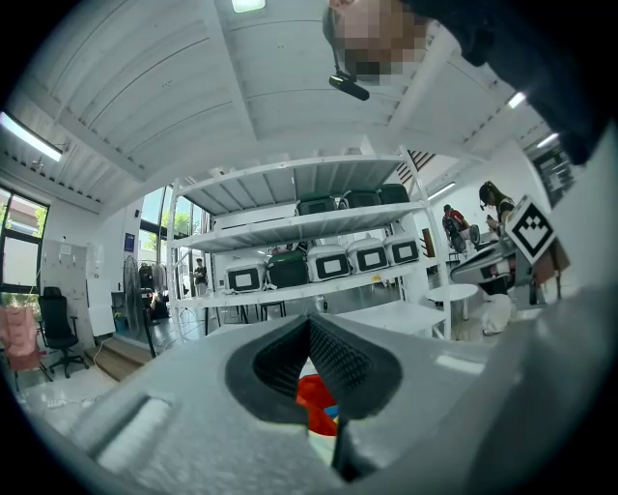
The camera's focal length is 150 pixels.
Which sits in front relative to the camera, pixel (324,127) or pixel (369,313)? pixel (369,313)
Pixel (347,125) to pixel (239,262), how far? approx. 208.0 centimetres
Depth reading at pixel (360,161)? approx. 95.6 centimetres
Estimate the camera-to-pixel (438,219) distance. approx. 409.4 centimetres
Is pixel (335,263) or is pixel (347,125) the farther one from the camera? pixel (347,125)
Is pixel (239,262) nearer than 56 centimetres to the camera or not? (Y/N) N
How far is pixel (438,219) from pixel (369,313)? approx. 525.1 centimetres
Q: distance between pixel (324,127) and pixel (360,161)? approx. 109.6 centimetres
